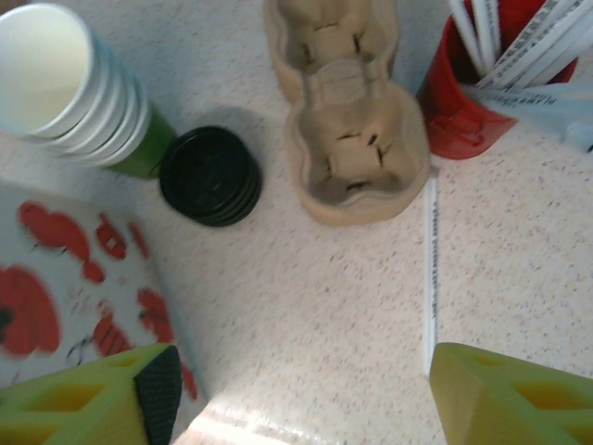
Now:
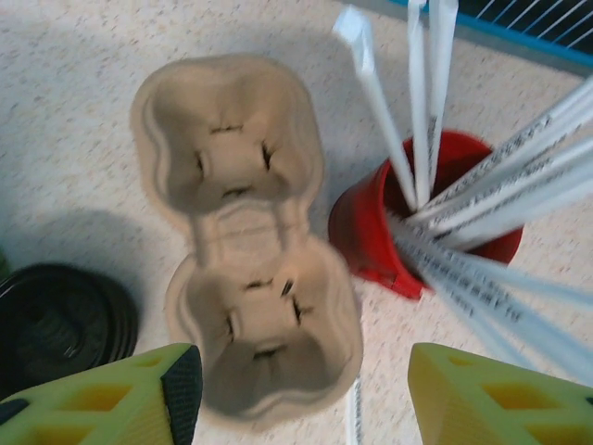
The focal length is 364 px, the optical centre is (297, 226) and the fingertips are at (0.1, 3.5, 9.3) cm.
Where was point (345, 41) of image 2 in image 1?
out of view
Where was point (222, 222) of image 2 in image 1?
[324, 74]
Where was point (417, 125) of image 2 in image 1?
out of view
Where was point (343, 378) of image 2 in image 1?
[414, 183]
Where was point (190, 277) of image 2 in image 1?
[301, 112]
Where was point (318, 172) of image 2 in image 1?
[395, 36]
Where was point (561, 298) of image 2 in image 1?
out of view
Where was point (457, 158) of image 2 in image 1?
[519, 21]
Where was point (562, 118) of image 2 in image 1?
out of view
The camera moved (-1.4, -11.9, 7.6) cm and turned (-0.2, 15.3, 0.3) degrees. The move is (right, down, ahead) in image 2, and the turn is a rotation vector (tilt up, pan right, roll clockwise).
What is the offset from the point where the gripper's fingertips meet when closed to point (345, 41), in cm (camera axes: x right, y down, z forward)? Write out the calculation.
Match in image 1: out of view, so can't triangulate
Estimated depth ≈ 12.7 cm
Right of the camera = (x - centre x) × depth / focal length = (345 - 297) × 12.7 / 364 = 1.7 cm
Down from the camera = (y - centre y) × depth / focal length = (41 - 226) × 12.7 / 364 = -6.5 cm
From the fingertips = (right, down, depth) - fingertips = (1.7, -6.5, 12.7) - (0.1, 3.5, 9.3) = (1.6, -10.0, 3.4) cm
If I closed now, would that point be between the fingertips? no
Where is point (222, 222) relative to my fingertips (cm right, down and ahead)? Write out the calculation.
Match in image 1: (324, 74)
Lens distortion: small
Without the rotation = (324, 74) rotated by (0.2, -15.3, -0.3) degrees = (225, 70)
Disparity in y = 70 - 222 = -152 px
Pixels from centre = 70 - 226 = -156 px
Depth = (focal length × move down - pixels from centre × move ahead) / disparity = (364 × (-11.9) - (-156) × 7.6) / (-152) = (-4331.6 - (-1185.6)) / (-152) = -3146 / (-152) = 20.7 cm
Right of the camera = (x - centre x) × depth / focal length = (222 - 297) × 20.7 / 364 = -4.3 cm
Down from the camera = (y - centre y) × depth / focal length = (222 - 226) × 20.7 / 364 = -0.2 cm
From the fingertips = (right, down, depth) - fingertips = (-4.3, -0.2, 20.7) - (0.1, 3.5, 9.3) = (-4.4, -3.7, 11.4) cm
If I closed now, would that point be between the fingertips? no
